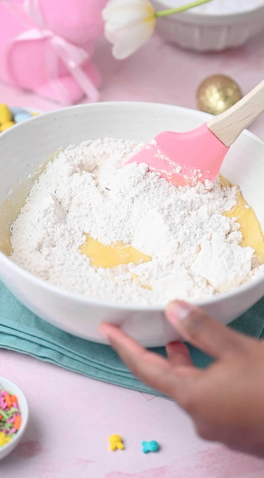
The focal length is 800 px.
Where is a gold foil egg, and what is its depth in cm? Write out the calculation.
Location: (217, 94)
Opposite edges: (198, 102), (237, 85)
Size in pixels = sqrt((237 - 198)**2 + (102 - 85)**2) = 43 px
Real size ~ 3.9 cm
Depth = focal length * real size / size in pixels = 800 * 3.9 / 43 = 72.6 cm
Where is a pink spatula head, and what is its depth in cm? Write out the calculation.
Location: (183, 156)
Opposite edges: (127, 161), (226, 154)
Size in pixels = sqrt((226 - 127)**2 + (161 - 154)**2) = 99 px
Real size ~ 7.3 cm
Depth = focal length * real size / size in pixels = 800 * 7.3 / 99 = 59.0 cm
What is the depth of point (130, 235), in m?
0.557
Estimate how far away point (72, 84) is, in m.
0.769
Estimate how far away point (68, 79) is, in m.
0.771
